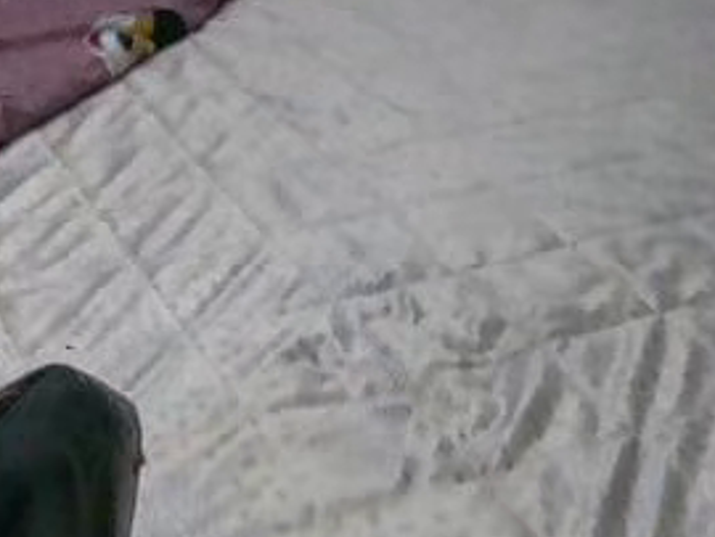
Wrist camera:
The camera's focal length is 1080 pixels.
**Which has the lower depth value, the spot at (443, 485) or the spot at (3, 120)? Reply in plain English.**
The spot at (443, 485) is closest.

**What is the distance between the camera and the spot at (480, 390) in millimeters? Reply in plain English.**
Depth: 611 millimetres.

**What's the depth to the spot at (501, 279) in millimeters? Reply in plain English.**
That's 713 millimetres.

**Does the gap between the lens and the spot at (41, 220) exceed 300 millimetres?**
yes

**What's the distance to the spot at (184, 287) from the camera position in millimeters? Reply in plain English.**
700 millimetres or so.

